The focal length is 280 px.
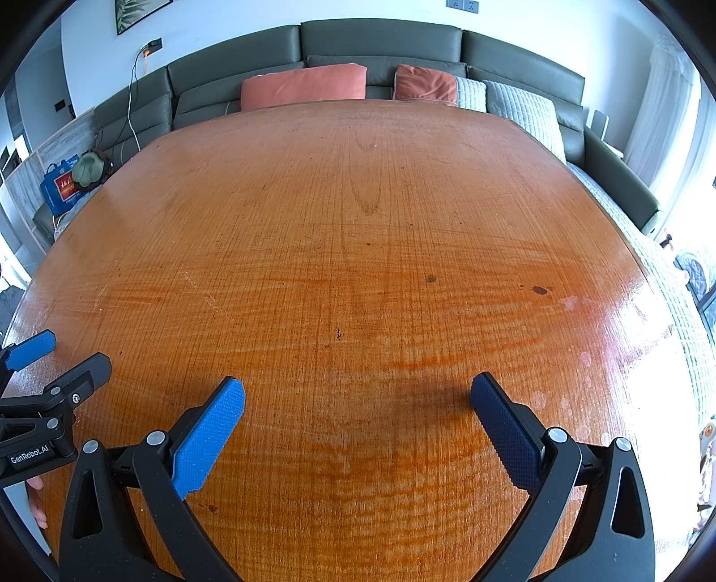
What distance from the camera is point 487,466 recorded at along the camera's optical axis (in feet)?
0.29

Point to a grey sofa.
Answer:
(379, 45)

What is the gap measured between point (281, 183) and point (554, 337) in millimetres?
232

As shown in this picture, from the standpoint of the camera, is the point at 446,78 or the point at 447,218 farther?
the point at 446,78

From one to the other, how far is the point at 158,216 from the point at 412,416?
26.6cm

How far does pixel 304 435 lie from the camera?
3.92 inches

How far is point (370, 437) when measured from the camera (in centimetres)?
9.9

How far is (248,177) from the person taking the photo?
22.6 centimetres

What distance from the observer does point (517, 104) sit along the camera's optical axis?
0.82 m

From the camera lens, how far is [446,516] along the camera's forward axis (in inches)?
3.04

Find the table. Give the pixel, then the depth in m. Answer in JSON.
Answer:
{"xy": [359, 202], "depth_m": 0.192}

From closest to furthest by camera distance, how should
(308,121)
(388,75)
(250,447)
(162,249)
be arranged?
(250,447), (162,249), (308,121), (388,75)

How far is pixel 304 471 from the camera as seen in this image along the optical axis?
90 millimetres

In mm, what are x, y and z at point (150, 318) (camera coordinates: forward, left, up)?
(134, 127, -11)

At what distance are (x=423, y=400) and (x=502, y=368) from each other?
0.139 ft

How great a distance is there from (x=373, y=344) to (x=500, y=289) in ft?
0.27

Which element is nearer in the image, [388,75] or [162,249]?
[162,249]

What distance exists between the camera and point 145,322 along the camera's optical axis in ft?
0.43

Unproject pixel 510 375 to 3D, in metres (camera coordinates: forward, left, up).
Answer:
(0.112, -0.072, -0.035)
